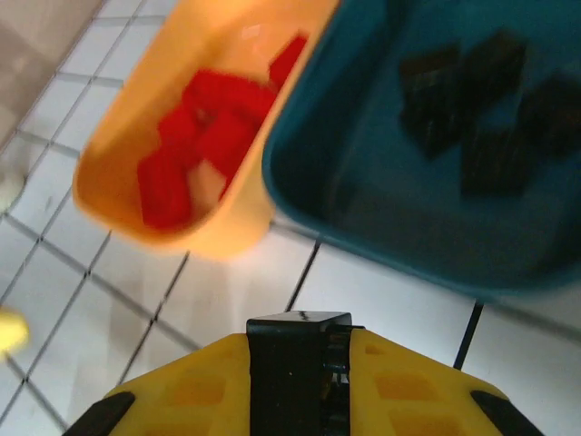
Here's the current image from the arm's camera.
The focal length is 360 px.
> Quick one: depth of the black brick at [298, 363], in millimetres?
73 millimetres
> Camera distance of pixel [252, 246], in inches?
10.2 inches
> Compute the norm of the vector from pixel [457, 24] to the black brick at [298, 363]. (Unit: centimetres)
27.5 centimetres
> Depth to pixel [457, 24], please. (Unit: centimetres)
25.4 centimetres
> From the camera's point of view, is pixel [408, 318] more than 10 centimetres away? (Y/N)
Y
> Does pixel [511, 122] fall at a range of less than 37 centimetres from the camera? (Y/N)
Y
